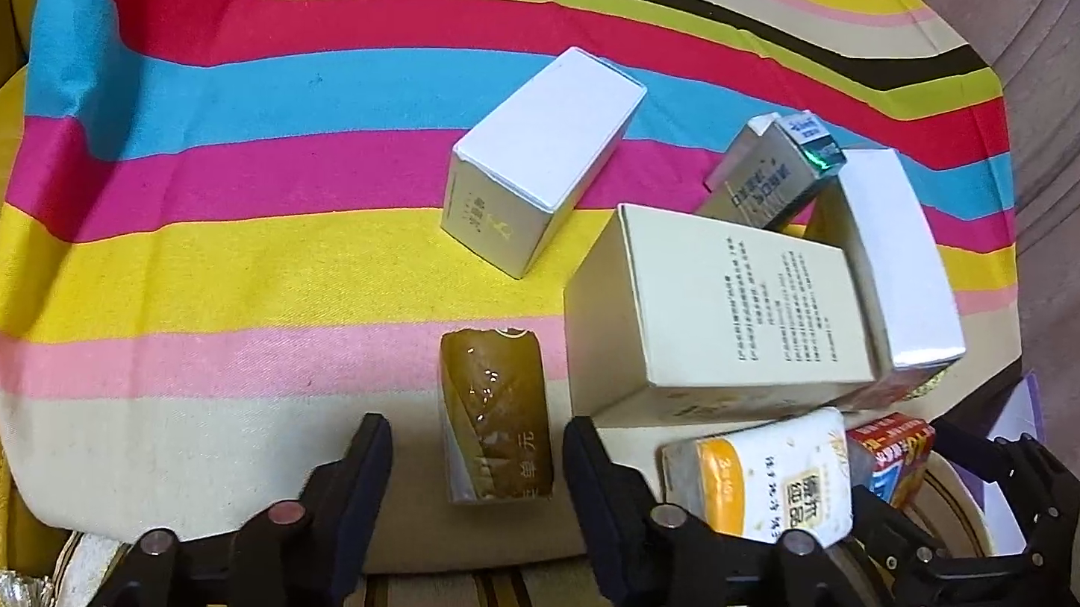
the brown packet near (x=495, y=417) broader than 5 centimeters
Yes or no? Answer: No
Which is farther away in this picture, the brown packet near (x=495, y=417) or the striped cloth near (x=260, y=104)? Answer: The striped cloth
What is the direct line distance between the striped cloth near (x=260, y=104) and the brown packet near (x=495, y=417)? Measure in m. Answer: 0.171 meters
